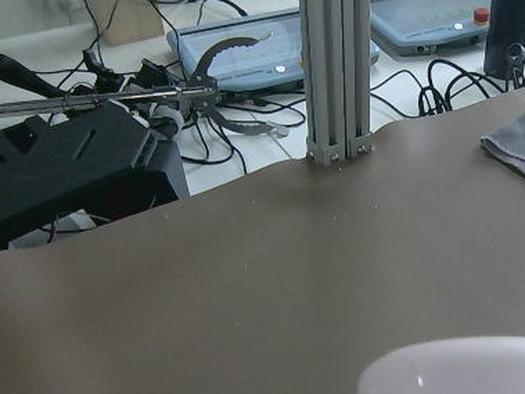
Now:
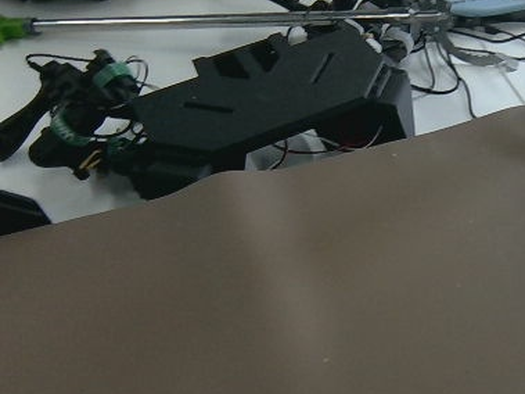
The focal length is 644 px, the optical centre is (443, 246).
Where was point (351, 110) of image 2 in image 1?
[118, 180]
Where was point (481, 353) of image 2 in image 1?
[265, 376]
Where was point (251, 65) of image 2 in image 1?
[7, 149]
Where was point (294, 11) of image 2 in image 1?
[54, 98]
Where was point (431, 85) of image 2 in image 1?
[205, 156]
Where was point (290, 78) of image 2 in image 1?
[50, 157]
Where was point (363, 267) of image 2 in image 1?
[142, 320]
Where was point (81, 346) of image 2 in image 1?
out of view
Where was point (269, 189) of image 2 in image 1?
[36, 263]
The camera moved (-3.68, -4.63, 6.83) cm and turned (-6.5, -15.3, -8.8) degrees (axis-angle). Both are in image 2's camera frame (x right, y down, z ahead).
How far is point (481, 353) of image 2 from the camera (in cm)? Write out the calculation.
Same point in image 1: (265, 376)
Lens distortion: small
Without the rotation = (265, 376) rotated by (6.5, 15.3, 8.8) degrees = (431, 283)
Parallax in y = 283 − 353 = -70 px
Pixels from centre = 283 − 246 = 37 px
Depth = (focal length × move down − pixels from centre × move ahead) / parallax = (644 × (-4.63) − 37 × 6.83) / (-70) = (-2981.72 − 252.71) / (-70) = -3234.43 / (-70) = 46.2 cm
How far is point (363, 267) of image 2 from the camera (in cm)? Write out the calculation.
Same point in image 1: (142, 320)
Lens distortion: small
Without the rotation = (142, 320) rotated by (6.5, 15.3, 8.8) degrees = (331, 213)
Parallax in y = 213 − 267 = -54 px
Pixels from centre = 213 − 246 = -33 px
Depth = (focal length × move down − pixels from centre × move ahead) / parallax = (644 × (-4.63) − (-33) × 6.83) / (-54) = (-2981.72 − (-225.39)) / (-54) = -2756.33 / (-54) = 51.0 cm
